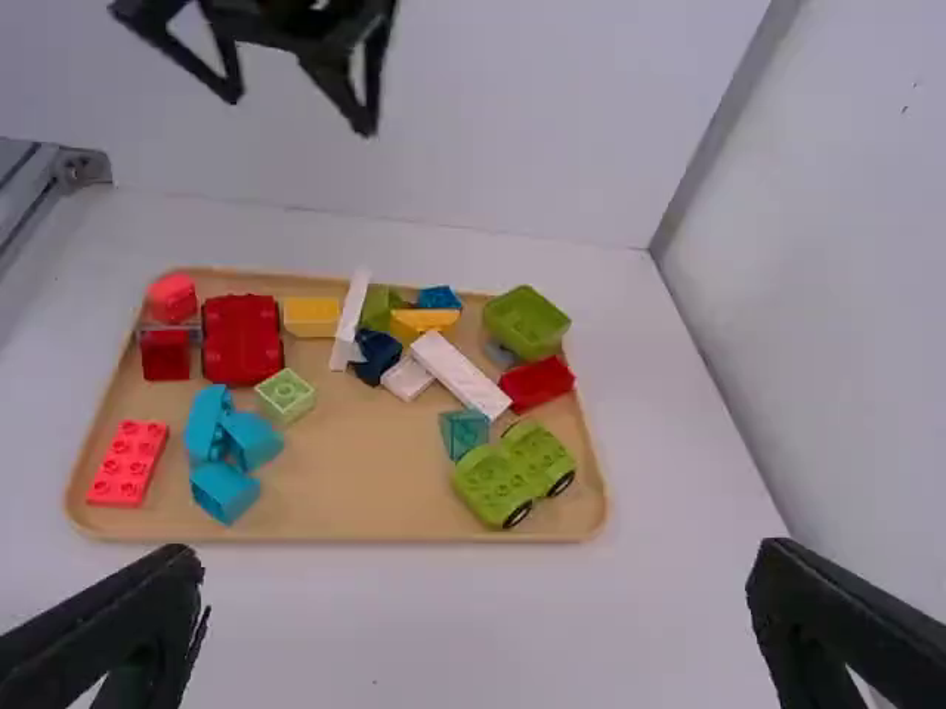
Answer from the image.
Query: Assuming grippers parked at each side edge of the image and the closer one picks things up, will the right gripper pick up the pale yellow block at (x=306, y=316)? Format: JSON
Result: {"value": "no"}
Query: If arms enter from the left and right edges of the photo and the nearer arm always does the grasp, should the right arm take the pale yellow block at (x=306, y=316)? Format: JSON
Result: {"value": "no"}
